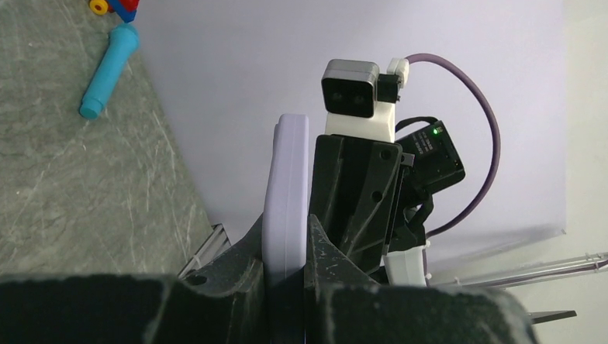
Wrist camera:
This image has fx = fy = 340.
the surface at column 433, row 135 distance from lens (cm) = 32
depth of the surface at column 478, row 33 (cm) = 71
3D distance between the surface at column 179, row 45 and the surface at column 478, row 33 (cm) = 64
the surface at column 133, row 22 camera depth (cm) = 72
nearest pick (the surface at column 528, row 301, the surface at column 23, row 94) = surface at column 23, row 94
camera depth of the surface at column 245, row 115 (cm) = 77
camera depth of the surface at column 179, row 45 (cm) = 74
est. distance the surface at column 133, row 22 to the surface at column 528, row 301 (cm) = 125
